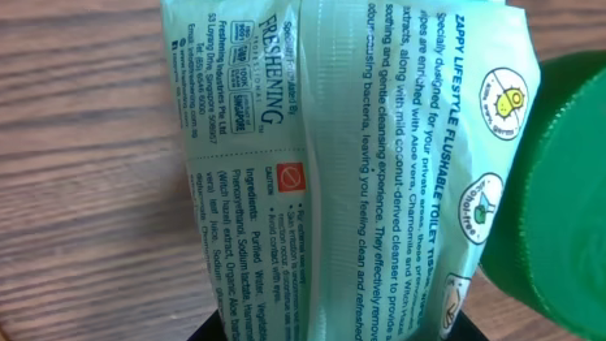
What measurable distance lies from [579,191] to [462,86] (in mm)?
41

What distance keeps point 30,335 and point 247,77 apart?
14.1 centimetres

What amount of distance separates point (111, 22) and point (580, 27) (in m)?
0.179

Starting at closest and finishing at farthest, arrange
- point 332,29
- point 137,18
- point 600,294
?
point 332,29
point 600,294
point 137,18

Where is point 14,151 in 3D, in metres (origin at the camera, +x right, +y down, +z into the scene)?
(-0.094, -0.006, 0.142)

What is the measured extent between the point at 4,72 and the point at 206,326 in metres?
0.115

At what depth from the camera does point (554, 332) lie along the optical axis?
18.8 centimetres

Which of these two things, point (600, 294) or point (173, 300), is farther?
point (173, 300)

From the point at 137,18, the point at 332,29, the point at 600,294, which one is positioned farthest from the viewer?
the point at 137,18

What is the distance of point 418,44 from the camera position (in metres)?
0.063

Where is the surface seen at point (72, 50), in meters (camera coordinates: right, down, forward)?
(-0.074, -0.039, 0.141)

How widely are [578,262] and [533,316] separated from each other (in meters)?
0.121

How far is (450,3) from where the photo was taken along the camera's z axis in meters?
0.066

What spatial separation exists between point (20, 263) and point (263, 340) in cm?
11.7

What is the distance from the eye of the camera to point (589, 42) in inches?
6.64

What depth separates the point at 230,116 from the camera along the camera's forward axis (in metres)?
0.068

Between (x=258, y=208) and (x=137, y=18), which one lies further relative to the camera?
(x=137, y=18)

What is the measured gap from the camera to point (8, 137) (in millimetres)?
142

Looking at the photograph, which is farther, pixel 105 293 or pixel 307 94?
pixel 105 293

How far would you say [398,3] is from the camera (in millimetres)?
64

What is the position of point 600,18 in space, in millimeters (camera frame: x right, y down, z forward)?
(124, -63, 168)

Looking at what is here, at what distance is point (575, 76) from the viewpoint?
0.083 m

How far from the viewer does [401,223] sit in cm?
6.7
